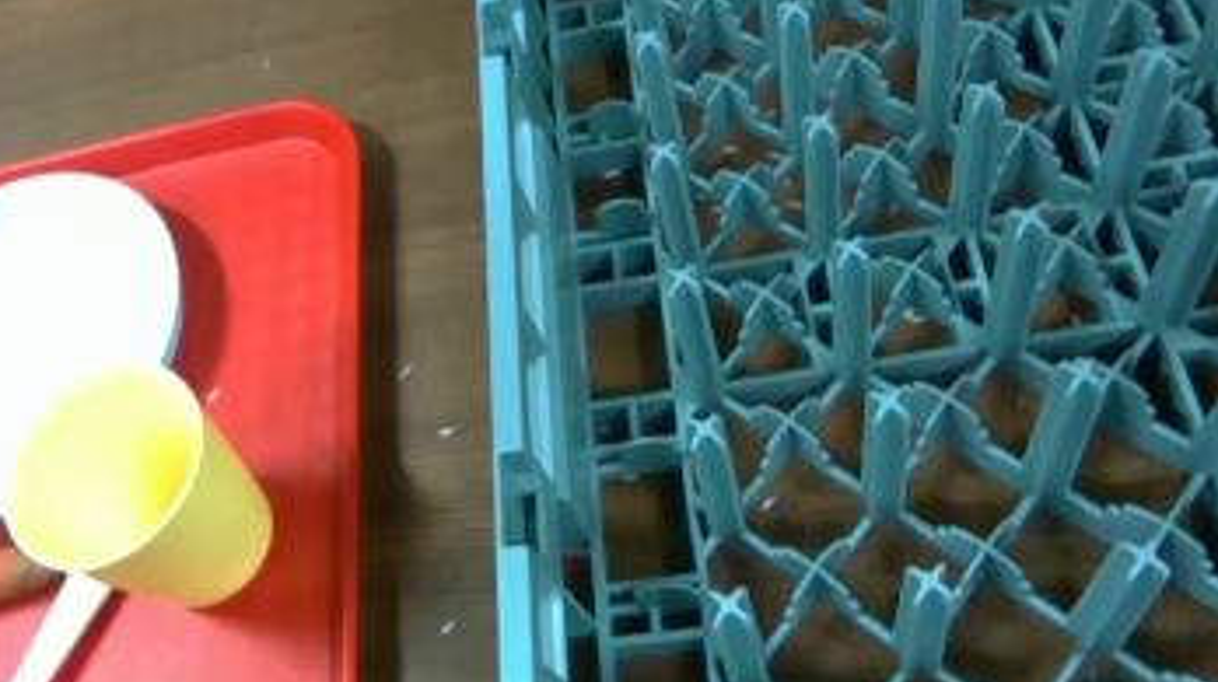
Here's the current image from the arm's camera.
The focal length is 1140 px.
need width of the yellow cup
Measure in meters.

0.092 m

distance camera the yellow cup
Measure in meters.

0.417 m

